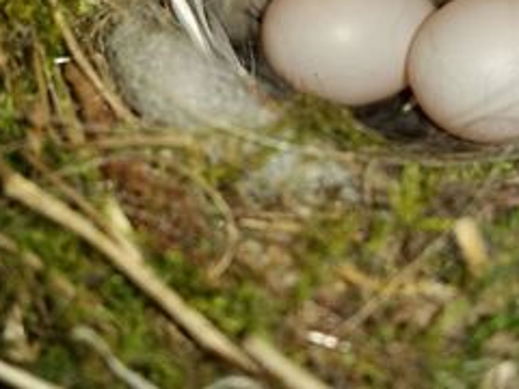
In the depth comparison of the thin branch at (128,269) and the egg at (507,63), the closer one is the thin branch.
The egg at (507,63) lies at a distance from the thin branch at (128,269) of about 4.4 centimeters.
